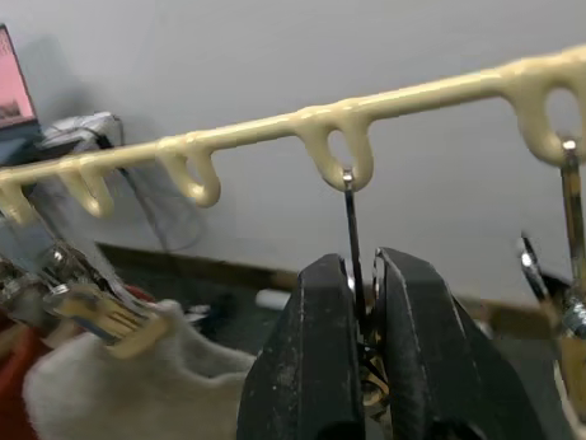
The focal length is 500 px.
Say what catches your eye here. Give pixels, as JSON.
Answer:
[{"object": "metal clip", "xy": [351, 219]}]

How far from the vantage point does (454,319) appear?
73 millimetres

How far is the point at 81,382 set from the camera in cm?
13.3

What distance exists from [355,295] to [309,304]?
21mm

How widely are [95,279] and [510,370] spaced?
0.096 metres

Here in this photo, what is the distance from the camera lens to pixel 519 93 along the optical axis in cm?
9.2

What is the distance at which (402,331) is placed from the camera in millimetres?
77

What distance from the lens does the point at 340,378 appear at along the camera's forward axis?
6.5 centimetres

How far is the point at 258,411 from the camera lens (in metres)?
0.064

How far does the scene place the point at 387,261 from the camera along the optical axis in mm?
94

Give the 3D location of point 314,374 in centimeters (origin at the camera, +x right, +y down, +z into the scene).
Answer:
(0.3, 2.0, 6.5)

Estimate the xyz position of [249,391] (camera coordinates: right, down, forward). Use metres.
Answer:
(-0.006, 0.023, 0.068)

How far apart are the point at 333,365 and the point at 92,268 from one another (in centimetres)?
8.1

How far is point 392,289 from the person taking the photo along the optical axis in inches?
3.40
